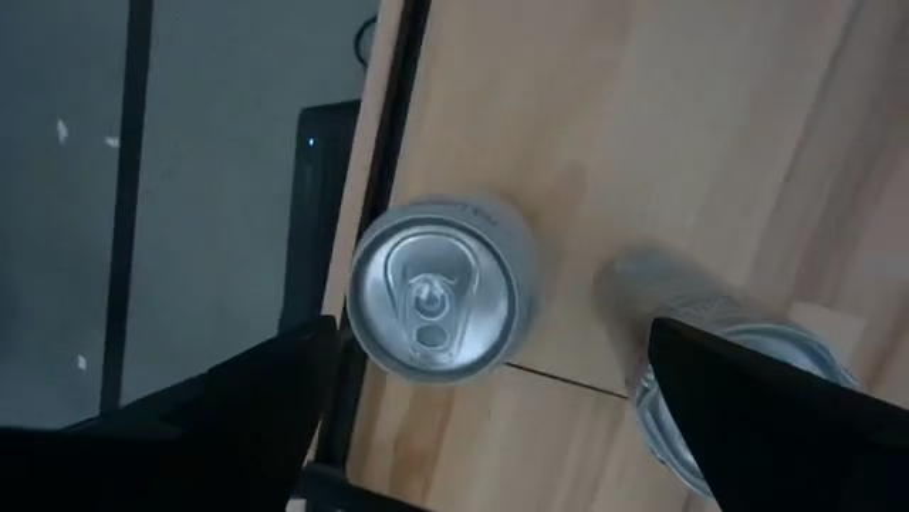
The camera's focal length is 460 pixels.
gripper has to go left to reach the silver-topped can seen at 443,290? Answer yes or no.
yes
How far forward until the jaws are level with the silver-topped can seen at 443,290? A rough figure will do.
0.04 meters
